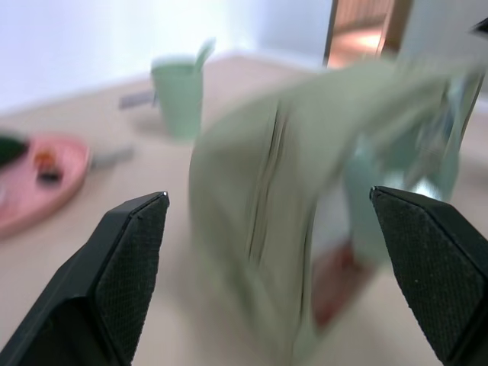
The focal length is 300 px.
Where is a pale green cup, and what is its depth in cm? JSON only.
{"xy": [178, 108], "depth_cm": 41.1}
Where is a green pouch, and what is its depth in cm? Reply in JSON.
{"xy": [263, 249], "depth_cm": 16.1}
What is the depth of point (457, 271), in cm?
6.4
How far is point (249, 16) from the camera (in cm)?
87.6
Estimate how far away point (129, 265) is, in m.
0.071
